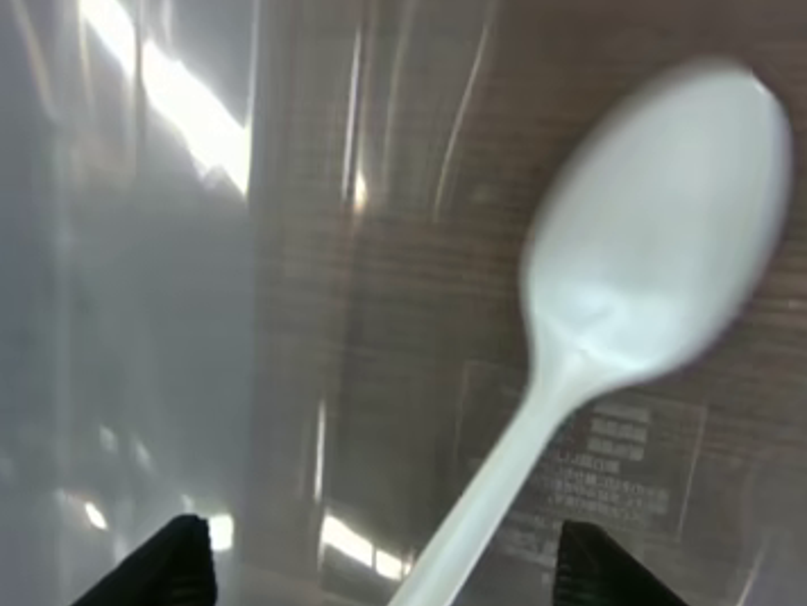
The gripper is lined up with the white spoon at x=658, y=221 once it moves 48 mm right and 27 mm up.
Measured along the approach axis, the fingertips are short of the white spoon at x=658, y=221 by 51 mm.
